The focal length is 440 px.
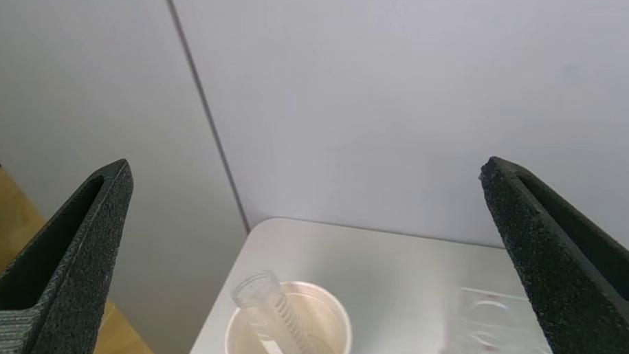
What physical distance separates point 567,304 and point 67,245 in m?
0.099

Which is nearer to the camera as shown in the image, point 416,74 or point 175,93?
point 416,74

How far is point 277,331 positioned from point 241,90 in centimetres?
20.1

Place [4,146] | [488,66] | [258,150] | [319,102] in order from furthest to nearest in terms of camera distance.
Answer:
1. [4,146]
2. [258,150]
3. [319,102]
4. [488,66]

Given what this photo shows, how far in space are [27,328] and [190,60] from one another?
338 millimetres

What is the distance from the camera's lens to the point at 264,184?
18.17 inches

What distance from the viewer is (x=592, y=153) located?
12.94 inches

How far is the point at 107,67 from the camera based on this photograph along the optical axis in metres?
0.407

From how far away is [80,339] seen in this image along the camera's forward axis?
8.3 cm

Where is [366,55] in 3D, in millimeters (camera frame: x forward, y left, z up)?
(323, -36, 87)

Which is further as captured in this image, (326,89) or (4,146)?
(4,146)

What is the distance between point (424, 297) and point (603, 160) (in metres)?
0.172

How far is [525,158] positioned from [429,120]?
0.077 metres

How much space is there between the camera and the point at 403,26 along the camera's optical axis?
0.301m

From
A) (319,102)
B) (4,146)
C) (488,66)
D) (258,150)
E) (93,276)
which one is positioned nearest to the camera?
(93,276)

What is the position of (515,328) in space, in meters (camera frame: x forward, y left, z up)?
(0.353, -0.154, -0.117)

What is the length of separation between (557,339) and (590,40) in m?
0.245

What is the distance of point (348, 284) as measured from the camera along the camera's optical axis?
0.417 meters

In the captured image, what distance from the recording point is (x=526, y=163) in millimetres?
350

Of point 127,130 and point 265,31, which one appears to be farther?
point 127,130

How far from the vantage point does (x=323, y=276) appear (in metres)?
0.426

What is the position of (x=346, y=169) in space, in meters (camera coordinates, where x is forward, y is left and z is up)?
(0.409, -0.028, 0.007)

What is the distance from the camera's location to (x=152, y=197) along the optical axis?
0.565 meters
